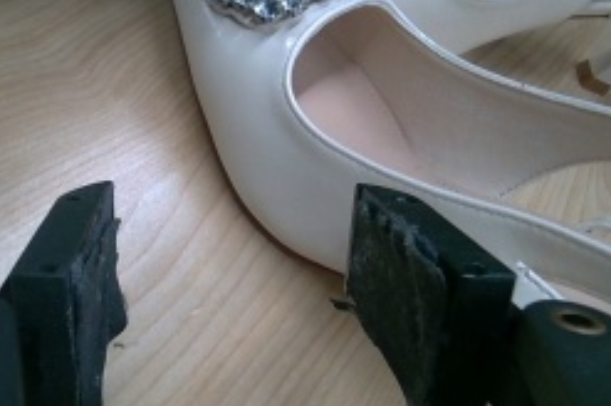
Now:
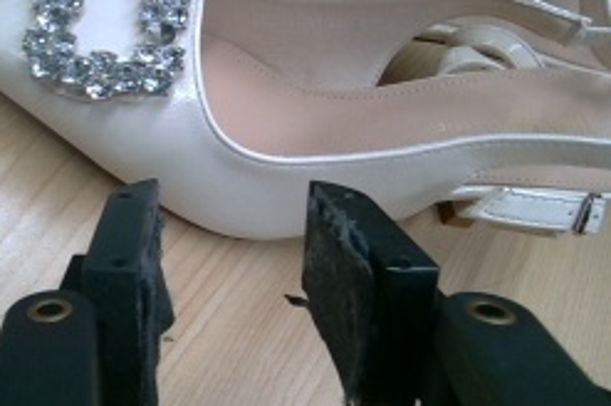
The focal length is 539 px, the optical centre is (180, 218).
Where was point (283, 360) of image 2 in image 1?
hidden
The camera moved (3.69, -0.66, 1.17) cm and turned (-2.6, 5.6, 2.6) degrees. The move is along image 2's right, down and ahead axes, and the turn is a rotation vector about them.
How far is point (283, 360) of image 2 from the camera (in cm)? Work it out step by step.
In image 1: hidden, so can't triangulate
Estimated depth ≈ 17.0 cm
